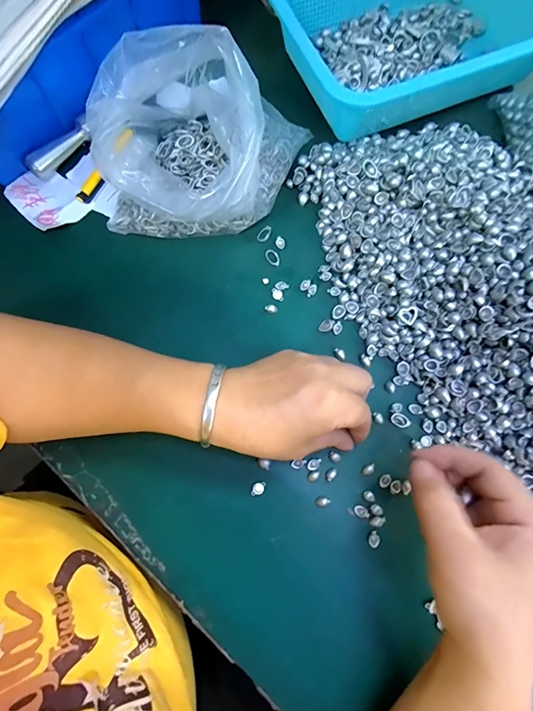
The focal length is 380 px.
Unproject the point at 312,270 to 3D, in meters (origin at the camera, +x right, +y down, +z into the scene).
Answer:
(0.041, -0.075, 0.335)

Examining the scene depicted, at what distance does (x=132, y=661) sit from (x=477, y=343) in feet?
1.050

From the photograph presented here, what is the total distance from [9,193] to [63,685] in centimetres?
38.1

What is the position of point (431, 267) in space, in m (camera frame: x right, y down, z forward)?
(0.135, -0.072, 0.309)

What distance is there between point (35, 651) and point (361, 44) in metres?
0.547

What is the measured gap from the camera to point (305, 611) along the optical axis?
0.266 meters

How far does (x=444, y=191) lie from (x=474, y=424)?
0.190m

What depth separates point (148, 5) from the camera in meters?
0.340

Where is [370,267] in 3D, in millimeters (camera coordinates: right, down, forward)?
(89, -75, 323)

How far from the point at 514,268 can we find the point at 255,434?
0.231m

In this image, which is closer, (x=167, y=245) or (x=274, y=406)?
(x=274, y=406)

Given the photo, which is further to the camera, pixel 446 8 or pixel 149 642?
pixel 446 8

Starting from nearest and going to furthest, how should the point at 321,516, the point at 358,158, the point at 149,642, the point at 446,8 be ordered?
the point at 149,642
the point at 321,516
the point at 358,158
the point at 446,8

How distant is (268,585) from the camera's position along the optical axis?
0.270 meters

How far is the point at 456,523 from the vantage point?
0.652ft

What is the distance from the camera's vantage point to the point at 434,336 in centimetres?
30.7

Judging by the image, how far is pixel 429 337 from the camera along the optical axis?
0.306 metres

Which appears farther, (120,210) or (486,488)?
(120,210)

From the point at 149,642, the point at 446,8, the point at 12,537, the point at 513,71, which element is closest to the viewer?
the point at 12,537

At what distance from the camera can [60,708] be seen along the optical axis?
18.1 centimetres

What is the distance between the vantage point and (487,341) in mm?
294

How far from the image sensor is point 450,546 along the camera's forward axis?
19.8cm

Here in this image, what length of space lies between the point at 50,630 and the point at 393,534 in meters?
0.218
